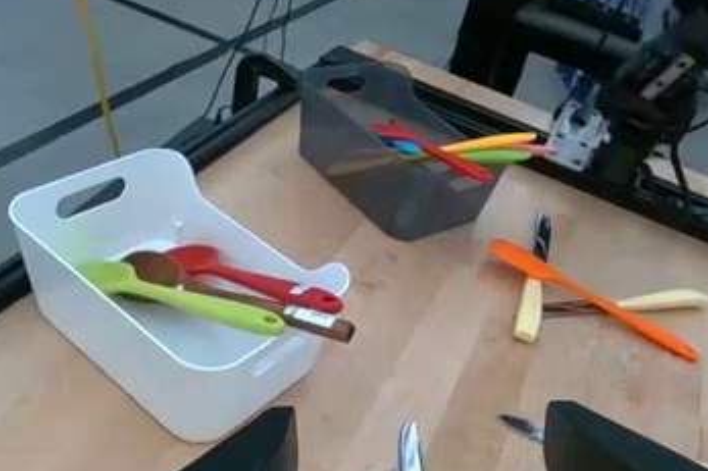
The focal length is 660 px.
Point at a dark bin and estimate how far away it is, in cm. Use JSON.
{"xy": [398, 168], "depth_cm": 56.9}
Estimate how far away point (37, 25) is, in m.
2.514
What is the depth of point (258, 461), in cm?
8.2
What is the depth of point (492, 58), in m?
1.049
